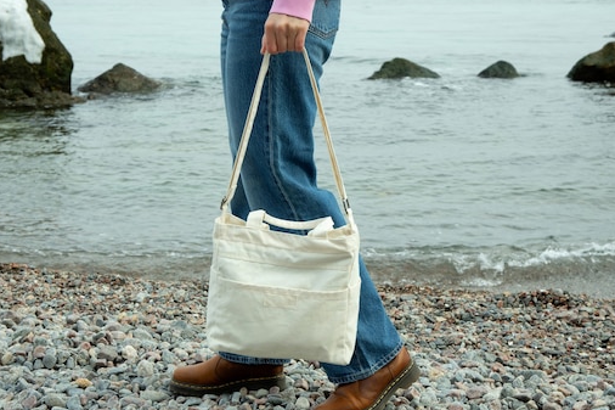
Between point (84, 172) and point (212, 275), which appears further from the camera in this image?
point (84, 172)

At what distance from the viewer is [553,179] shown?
9473 millimetres

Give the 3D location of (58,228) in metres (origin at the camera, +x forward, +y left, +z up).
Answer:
(7.61, 2.19, -0.20)

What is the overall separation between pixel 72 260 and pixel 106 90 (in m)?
10.0

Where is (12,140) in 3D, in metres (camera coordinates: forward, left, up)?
(11.43, 3.91, 0.86)

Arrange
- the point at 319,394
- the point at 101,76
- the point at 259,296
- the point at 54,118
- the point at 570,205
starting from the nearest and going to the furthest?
the point at 259,296 → the point at 319,394 → the point at 570,205 → the point at 54,118 → the point at 101,76

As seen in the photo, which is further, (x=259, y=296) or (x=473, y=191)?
(x=473, y=191)

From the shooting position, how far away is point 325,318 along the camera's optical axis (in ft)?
8.04

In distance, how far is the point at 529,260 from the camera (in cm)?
686

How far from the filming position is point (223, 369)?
304cm

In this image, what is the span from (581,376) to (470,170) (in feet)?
20.7

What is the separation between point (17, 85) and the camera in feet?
46.9

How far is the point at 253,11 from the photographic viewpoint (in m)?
2.53

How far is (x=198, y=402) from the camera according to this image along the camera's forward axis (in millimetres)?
3025

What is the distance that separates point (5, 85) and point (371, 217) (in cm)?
864

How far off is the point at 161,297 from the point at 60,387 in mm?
2208

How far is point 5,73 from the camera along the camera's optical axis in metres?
14.3

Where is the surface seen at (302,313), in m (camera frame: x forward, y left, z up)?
(2.44, 0.02, -0.30)

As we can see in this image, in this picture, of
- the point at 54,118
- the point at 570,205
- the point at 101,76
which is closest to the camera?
the point at 570,205

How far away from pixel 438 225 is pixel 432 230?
166 millimetres

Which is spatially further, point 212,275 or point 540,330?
point 540,330

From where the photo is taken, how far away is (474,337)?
15.0 ft

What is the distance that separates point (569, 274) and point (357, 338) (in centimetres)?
427
